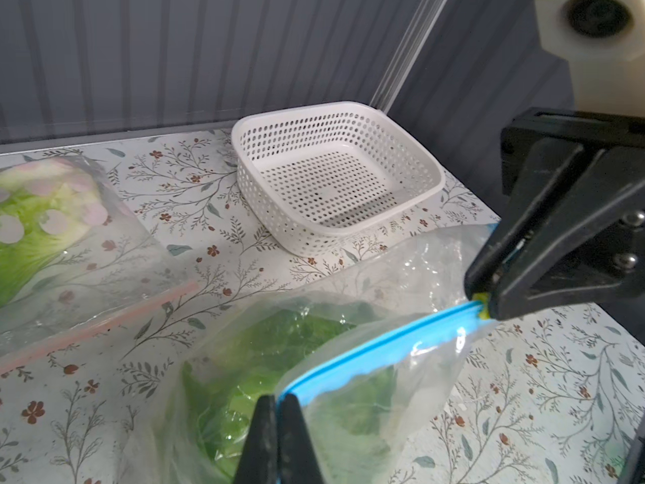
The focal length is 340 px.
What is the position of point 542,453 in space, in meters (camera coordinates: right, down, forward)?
(0.253, 0.231, 0.457)

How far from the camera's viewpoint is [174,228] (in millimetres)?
436

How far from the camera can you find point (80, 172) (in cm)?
35.0

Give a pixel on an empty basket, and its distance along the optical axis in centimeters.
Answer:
(337, 169), 64.9 centimeters

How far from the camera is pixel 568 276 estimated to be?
16.5 centimetres

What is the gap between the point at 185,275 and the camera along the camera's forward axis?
404 millimetres

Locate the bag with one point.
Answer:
(421, 273)

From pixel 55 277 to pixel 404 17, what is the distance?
0.820m

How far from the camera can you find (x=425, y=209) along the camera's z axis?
2.257ft

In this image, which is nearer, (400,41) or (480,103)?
(480,103)

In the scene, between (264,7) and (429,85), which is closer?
(264,7)

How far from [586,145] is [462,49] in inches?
28.57

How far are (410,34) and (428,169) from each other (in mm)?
389

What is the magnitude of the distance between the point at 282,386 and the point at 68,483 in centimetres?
28.3

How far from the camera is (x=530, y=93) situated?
27.65 inches

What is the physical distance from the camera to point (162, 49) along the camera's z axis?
1.572 ft

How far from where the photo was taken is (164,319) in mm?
365

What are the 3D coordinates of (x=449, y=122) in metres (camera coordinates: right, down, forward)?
(0.288, -0.264, 0.828)

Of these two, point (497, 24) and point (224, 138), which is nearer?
point (224, 138)
